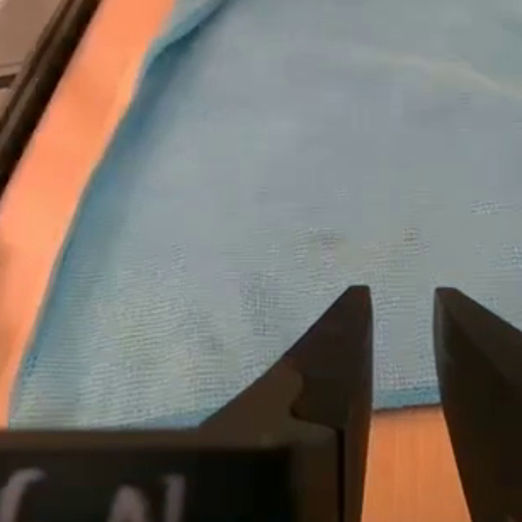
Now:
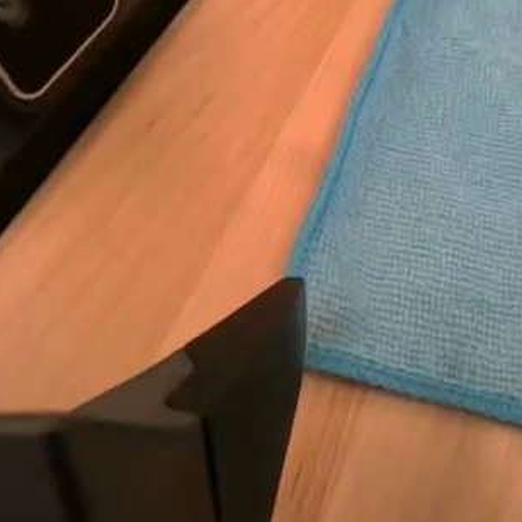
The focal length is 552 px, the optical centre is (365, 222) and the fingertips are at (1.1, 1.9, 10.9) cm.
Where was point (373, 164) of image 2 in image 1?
[76, 297]
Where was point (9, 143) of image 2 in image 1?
out of view
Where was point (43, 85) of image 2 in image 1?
out of view
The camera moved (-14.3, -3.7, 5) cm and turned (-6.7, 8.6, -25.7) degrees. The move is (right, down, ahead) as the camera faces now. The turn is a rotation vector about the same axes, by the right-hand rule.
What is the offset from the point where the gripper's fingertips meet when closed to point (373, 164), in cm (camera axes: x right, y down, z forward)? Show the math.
Match in image 1: (76, 297)
Lens distortion: small
Without the rotation = (76, 297) rotated by (6.7, -8.6, 25.7) degrees = (-28, 72)
Parallax in x = -28 - 373 = -401 px
Pixels from centre = -28 - 365 = -393 px
Depth = (focal length · move right - pixels from centre · move ahead) / parallax = (552 · (-14.3) - (-393) · 5) / (-401) = (-7893.6 - (-1965)) / (-401) = -5928.6 / (-401) = 14.8 cm
Right of the camera = (x - centre x) · depth / focal length = (373 - 365) · 14.8 / 552 = 0.2 cm
Down from the camera = (y - centre y) · depth / focal length = (164 - 222) · 14.8 / 552 = -1.6 cm
Offset = (right, down, depth) - fingertips = (0.2, -1.6, 14.8) - (1.1, 1.9, 10.9) = (-0.9, -3.5, 3.9) cm
Between the fingers? no
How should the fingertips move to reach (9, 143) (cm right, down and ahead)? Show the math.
Match in image 1: out of view, so can't triangulate
Depth by eye ≈ 13.0 cm
Right of the camera = (x - centre x) · depth / focal length = (9 - 365) · 13.0 / 552 = -8.4 cm
Down from the camera = (y - centre y) · depth / focal length = (143 - 222) · 13.0 / 552 = -1.9 cm
Offset = (right, down, depth) - fingertips = (-8.4, -1.9, 13.0) - (1.1, 1.9, 10.9) = (-9.5, -3.8, 2.1) cm
Between the fingers? no
